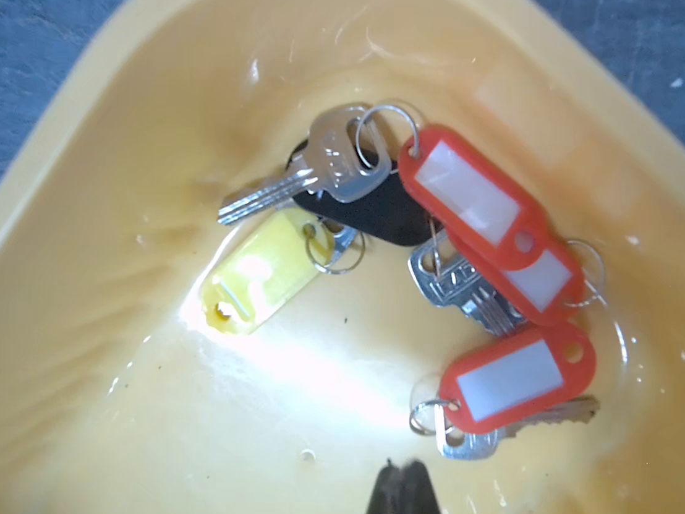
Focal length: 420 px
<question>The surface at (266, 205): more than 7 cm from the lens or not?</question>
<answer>Yes.</answer>
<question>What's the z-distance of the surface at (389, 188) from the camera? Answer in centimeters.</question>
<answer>12.0</answer>
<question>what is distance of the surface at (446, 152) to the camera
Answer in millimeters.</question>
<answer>114</answer>
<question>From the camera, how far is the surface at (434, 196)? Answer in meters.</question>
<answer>0.115</answer>
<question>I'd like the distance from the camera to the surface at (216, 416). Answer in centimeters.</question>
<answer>15.3</answer>
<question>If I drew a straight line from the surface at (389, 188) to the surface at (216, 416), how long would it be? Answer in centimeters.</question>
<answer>9.5</answer>
